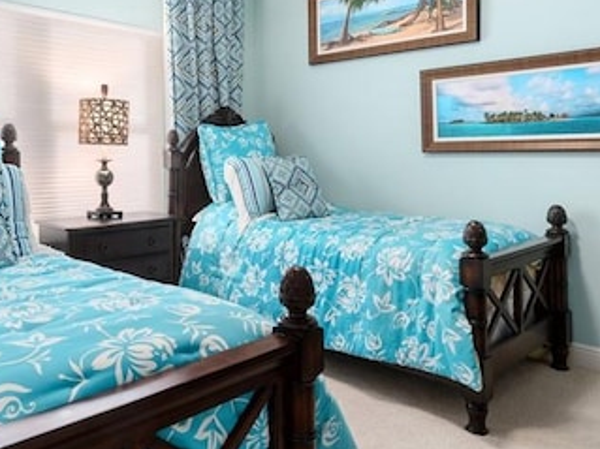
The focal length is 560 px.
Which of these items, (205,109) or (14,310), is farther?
(205,109)

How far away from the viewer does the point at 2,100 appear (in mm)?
2906

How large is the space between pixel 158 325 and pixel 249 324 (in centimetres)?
24

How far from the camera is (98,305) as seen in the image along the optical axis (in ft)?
4.62

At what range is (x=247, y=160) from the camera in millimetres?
3335

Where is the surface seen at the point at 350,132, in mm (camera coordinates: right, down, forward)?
(337, -660, 3991)

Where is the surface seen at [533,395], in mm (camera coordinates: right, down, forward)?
(1019, 752, 2813)

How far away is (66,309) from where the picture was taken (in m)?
1.37

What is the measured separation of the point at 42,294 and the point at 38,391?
610 millimetres

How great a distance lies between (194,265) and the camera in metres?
3.37

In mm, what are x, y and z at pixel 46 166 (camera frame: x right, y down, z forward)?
(-1541, -349, 3173)

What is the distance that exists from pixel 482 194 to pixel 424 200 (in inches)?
14.0

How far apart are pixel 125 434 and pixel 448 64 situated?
3.07m

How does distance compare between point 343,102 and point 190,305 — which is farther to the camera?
point 343,102

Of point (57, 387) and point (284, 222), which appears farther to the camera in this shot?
point (284, 222)

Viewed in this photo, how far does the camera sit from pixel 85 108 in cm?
308

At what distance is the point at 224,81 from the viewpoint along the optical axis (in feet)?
13.4

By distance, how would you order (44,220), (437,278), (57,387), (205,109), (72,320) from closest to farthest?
(57,387), (72,320), (437,278), (44,220), (205,109)

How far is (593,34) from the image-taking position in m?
3.04

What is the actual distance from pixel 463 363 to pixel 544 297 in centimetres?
92

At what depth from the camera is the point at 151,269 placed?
10.7 ft

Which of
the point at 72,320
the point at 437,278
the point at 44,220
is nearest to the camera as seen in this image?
the point at 72,320

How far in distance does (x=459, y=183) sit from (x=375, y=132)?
2.18 feet
